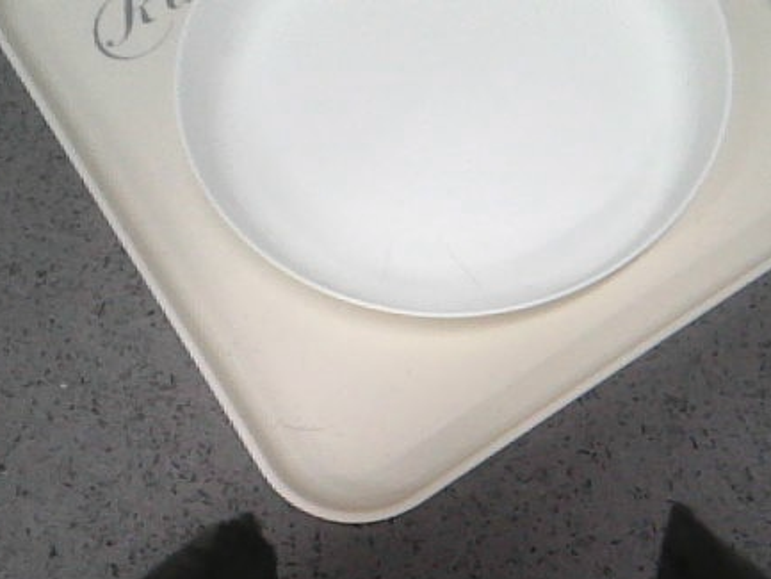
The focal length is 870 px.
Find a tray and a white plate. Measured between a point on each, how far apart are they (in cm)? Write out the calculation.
Tray: at (360, 408), depth: about 27.8 cm
White plate: at (444, 159), depth: about 30.6 cm
Difference across the image: about 9.0 cm
Depth difference = 30.6 - 27.8 = 2.8 cm
Total distance = sqrt(difference across the image^2 + depth difference^2) = sqrt(9.0^2 + 2.8^2) = 9.4 cm
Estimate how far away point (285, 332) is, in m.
0.287
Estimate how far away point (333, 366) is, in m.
0.283
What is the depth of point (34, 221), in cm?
30.5
